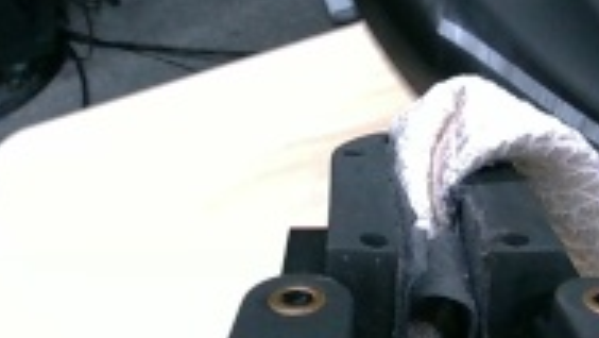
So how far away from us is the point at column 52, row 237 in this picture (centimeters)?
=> About 38.8 centimeters
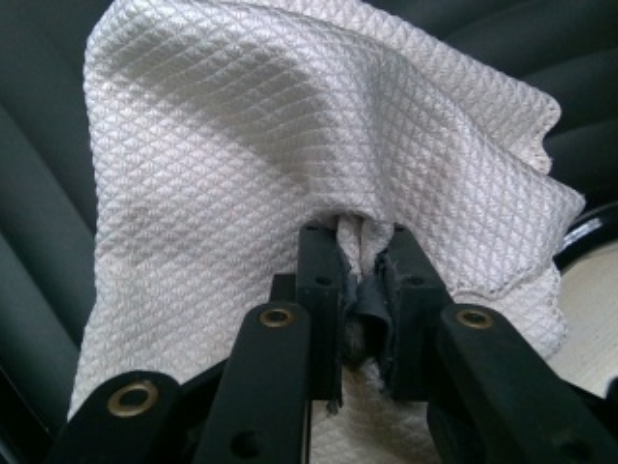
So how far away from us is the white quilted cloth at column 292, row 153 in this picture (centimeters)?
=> About 11.5 centimeters
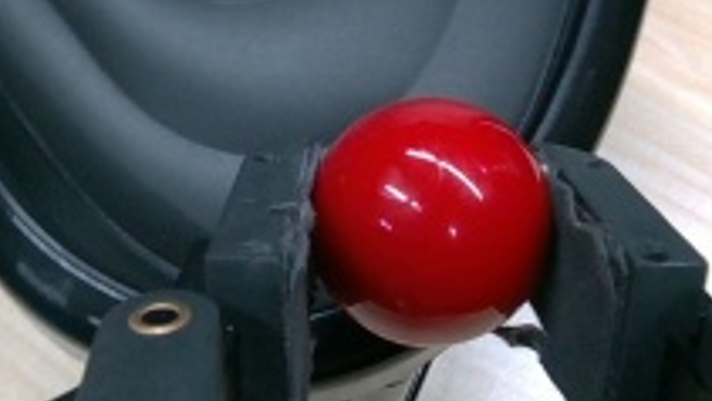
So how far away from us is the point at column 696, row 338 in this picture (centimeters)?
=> About 7.4 centimeters
